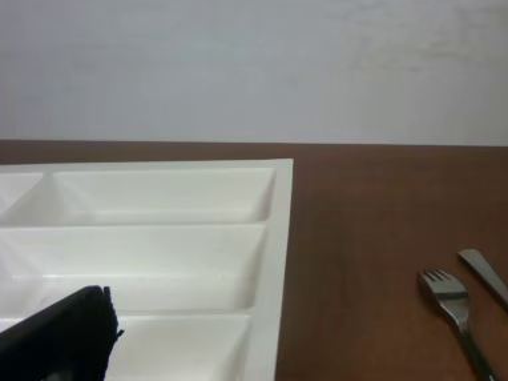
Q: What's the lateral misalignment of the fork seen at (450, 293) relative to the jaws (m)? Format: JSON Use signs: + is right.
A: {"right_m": 0.109}
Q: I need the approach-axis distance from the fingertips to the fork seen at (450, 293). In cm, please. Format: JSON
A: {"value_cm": 20.0}
